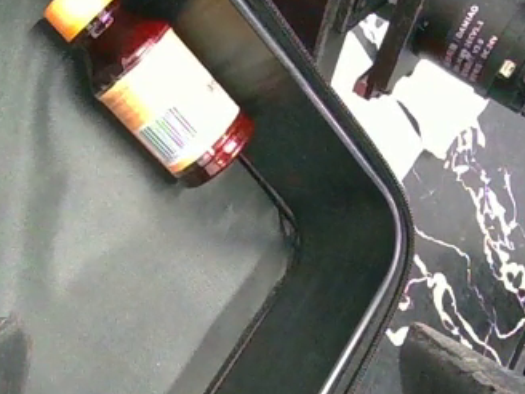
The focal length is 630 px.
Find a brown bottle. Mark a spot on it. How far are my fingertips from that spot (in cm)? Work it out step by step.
Where the fingertips would meet: pixel (209, 332), depth ~ 14.9 cm
Brown bottle: pixel (149, 79), depth ~ 26.5 cm
Ahead = object depth - fingertip depth = 26.5 - 14.9 = 11.6 cm
Right of the fingertips ~ -2.6 cm
Down from the fingertips ~ -9.2 cm
Total distance = sqrt(ahead**2 + right**2 + down**2) = sqrt(11.6**2 + (-2.6)**2 + (-9.2)**2) = 15.0 cm
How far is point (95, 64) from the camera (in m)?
0.269
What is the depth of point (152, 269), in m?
0.310
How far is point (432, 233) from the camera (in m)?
0.429
